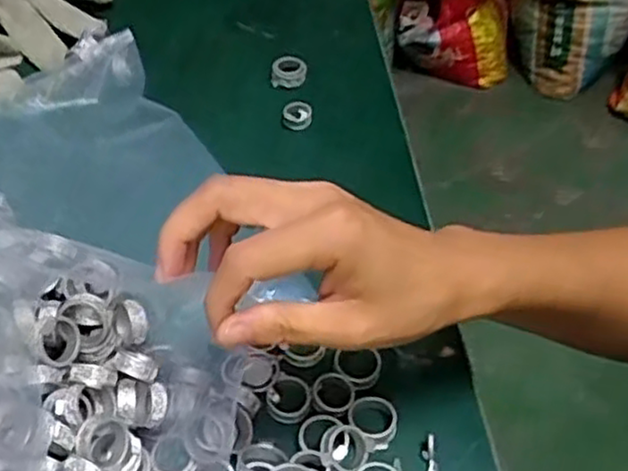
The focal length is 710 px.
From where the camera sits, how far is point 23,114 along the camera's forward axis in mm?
554

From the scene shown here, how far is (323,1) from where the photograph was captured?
667mm

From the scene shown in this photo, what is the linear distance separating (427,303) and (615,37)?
1577 millimetres

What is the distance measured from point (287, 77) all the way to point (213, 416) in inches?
12.26

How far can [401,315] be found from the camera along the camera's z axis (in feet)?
0.944

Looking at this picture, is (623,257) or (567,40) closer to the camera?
(623,257)

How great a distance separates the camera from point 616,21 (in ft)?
5.389

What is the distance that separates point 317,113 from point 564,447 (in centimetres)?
84.4

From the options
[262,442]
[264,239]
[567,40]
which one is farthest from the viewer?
[567,40]

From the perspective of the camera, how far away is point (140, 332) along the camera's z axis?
352 millimetres

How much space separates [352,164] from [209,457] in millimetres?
327

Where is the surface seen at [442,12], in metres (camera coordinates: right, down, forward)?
(0.285, -0.503, 1.692)

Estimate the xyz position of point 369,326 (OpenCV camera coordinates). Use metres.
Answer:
(0.021, 0.036, 0.283)

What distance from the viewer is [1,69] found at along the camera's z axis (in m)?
0.596

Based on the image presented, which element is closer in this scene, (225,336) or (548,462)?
(225,336)

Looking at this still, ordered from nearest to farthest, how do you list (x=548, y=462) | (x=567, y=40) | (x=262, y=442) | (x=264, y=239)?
(x=264, y=239) < (x=262, y=442) < (x=548, y=462) < (x=567, y=40)

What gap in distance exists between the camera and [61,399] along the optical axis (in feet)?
1.051

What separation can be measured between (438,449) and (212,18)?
42.6cm

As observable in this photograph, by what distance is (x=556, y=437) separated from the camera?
1187 mm

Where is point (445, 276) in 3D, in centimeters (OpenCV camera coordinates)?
(5.3, 1.7, 29.9)

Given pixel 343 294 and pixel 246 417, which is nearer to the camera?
pixel 343 294

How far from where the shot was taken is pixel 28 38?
609 millimetres
